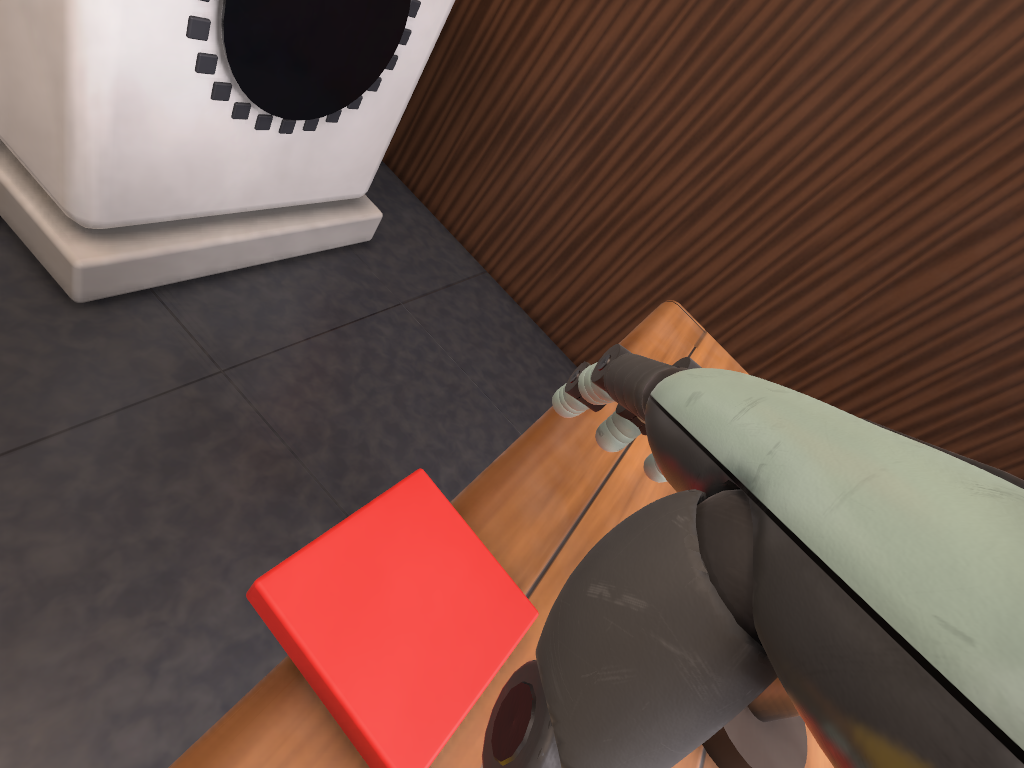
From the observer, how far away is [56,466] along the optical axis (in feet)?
2.841

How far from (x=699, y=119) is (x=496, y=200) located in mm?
723

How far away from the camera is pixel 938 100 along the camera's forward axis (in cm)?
119.4

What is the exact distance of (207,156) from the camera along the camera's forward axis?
1.047 m

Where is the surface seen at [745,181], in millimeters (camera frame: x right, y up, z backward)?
(663, 575, -1449)

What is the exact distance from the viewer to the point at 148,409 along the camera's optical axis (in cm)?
100.1

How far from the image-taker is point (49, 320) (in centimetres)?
99.6

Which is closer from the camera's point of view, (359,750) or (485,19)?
(359,750)

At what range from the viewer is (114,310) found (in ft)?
3.541

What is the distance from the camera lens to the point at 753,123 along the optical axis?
138.9 cm

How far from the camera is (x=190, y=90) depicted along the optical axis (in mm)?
914

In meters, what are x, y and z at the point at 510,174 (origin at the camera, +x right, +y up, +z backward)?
(-0.005, 0.737, -1.795)

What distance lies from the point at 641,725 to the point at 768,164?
1.639 metres

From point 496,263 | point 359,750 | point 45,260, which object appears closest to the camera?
point 359,750

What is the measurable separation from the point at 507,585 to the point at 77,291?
3.927ft

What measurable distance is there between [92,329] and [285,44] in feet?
2.228

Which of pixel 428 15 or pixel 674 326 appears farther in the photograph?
pixel 428 15

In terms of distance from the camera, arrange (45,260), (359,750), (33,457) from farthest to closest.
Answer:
(45,260), (33,457), (359,750)

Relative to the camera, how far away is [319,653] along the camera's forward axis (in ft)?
0.577

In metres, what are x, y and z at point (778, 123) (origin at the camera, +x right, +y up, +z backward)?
(0.711, 0.695, -1.361)

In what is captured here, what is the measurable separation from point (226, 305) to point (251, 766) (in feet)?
4.198

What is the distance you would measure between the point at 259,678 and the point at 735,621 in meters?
1.015

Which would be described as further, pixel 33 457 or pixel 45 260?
pixel 45 260
